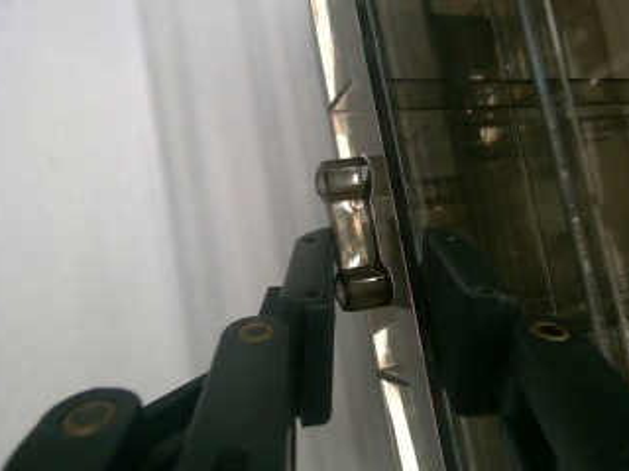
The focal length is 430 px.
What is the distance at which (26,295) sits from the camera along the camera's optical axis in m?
0.152

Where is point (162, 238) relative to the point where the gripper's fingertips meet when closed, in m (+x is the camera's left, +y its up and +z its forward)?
(0.074, 0.005, 0.056)

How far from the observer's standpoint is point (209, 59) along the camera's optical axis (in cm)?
18.4

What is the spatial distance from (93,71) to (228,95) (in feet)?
0.168

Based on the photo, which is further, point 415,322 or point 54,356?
point 54,356

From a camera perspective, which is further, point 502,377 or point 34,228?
point 34,228

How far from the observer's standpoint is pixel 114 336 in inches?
6.22

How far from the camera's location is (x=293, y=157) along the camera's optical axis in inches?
7.45

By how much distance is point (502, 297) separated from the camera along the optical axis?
71 millimetres

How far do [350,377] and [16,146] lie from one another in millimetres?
154

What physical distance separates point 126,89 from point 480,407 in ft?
0.549

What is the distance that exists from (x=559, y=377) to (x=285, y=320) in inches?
1.68

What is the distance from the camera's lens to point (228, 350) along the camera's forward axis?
6.6cm

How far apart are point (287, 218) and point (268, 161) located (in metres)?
0.026

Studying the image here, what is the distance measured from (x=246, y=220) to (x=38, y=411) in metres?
0.096

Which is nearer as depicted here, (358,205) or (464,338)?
(464,338)

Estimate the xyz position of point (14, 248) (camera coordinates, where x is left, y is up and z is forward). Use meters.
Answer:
(0.103, -0.004, 0.153)

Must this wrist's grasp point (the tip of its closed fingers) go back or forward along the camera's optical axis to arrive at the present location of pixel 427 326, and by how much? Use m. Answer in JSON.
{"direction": "back", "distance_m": 0.020}

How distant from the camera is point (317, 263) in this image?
0.088 meters

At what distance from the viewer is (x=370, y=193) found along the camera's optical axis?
0.106 metres

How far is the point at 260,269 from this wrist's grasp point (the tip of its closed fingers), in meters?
0.076

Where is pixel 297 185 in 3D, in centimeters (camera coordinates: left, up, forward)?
(0.7, 2.2, 18.8)

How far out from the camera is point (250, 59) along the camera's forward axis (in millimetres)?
190

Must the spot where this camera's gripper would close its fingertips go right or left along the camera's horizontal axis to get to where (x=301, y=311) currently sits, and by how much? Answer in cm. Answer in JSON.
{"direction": "left", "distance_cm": 1.9}

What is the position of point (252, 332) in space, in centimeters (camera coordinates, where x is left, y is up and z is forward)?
(1.0, -1.6, 7.0)

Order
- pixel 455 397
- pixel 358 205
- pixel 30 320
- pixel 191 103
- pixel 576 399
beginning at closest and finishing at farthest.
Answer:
pixel 576 399 → pixel 455 397 → pixel 358 205 → pixel 30 320 → pixel 191 103

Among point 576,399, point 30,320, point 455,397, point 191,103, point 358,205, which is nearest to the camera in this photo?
point 576,399
